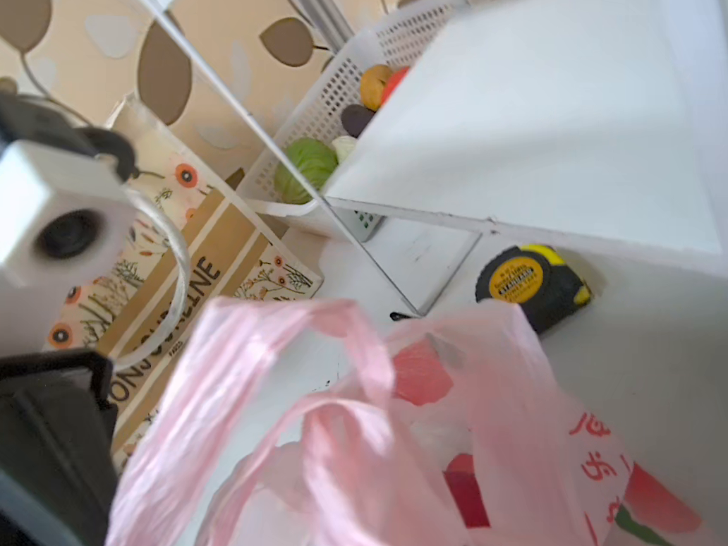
In this image, the depth of the tape measure at <528, 280> is roughly 15 in.
The distance from the camera to the surface at <600, 56> is 11 in.
The z-distance from the camera to the surface at <135, 6> is 26 in.
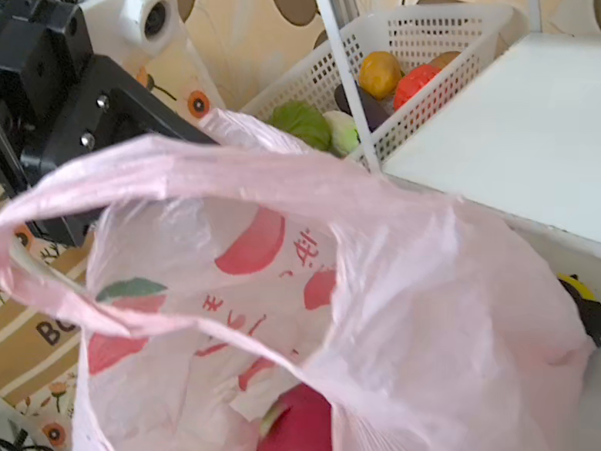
In this image, the depth of the surface at <404, 311> is roughly 7 in.
The distance from the camera to the surface at <464, 282> is 8 in.
The z-distance from the camera to the surface at <123, 313> is 8 in.
